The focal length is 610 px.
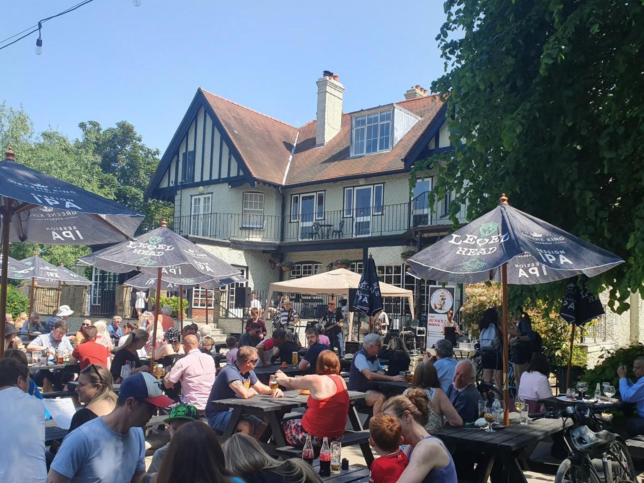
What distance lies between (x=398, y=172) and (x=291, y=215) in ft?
19.1

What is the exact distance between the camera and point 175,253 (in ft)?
26.2

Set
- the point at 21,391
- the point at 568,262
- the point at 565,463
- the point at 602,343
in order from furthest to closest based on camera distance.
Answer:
1. the point at 602,343
2. the point at 568,262
3. the point at 565,463
4. the point at 21,391

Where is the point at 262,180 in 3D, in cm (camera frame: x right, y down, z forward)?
(-261, -266, 2654)

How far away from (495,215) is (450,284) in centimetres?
1682

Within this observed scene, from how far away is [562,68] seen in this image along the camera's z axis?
860 centimetres

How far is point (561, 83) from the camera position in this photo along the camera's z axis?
28.2 feet

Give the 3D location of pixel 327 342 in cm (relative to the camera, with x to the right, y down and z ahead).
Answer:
(8, 175, 1047)

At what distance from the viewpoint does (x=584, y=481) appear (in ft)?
15.7

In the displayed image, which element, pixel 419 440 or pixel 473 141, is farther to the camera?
pixel 473 141

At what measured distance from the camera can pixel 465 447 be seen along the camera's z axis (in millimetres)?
5310

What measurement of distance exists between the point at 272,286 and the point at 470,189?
341 inches

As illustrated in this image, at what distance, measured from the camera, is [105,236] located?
6.51 m

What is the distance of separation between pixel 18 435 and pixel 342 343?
1292 cm

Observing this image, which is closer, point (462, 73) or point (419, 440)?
point (419, 440)

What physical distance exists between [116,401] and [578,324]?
23.9ft

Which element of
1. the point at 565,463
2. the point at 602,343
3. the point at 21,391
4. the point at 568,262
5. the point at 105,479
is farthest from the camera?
the point at 602,343

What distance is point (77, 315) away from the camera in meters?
24.2

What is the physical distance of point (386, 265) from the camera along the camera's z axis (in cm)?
2436

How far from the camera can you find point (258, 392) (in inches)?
279

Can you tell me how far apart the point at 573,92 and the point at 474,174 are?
1.73 m

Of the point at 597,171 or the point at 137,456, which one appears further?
the point at 597,171

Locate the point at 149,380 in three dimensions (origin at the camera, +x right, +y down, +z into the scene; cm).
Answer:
(-100, 81, 346)
